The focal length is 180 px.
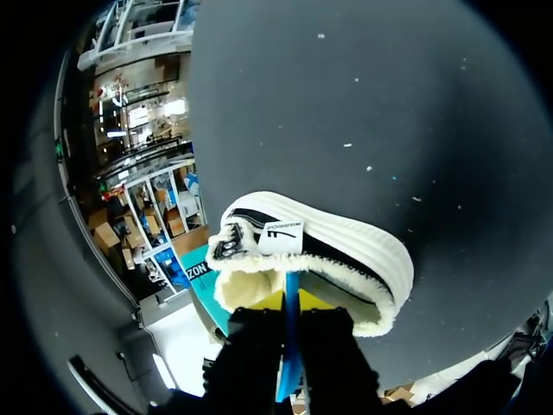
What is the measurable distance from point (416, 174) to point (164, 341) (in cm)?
428.1

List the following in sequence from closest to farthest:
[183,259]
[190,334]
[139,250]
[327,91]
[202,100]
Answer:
1. [327,91]
2. [202,100]
3. [183,259]
4. [139,250]
5. [190,334]

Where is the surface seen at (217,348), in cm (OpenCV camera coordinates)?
(-128.2, 228.5, 248.9)

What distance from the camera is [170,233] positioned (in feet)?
8.122

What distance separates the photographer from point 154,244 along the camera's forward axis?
2.302m

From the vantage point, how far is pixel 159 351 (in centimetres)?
222.4

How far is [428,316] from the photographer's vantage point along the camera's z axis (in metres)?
0.108

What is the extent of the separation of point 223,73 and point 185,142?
2534 mm

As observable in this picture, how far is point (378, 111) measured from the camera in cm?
9.1

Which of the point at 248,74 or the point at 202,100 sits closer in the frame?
the point at 248,74

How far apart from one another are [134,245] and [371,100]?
308.2cm

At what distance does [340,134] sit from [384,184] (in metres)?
0.050

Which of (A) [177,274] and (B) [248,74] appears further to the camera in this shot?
(A) [177,274]

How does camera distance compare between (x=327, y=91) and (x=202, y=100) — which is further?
(x=202, y=100)

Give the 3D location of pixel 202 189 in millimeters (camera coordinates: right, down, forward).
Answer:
(-266, -98, 512)

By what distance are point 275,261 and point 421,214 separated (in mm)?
105

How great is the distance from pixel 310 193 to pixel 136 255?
3.130 m

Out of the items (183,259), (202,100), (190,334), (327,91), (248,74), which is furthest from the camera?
(190,334)

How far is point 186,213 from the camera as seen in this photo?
89.23 inches

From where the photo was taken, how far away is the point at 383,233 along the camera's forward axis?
11.9 cm

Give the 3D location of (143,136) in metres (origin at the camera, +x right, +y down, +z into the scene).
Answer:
(-3.771, -2.224, 3.193)

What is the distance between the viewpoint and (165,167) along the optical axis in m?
2.005

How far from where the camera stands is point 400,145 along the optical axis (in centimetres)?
9.1
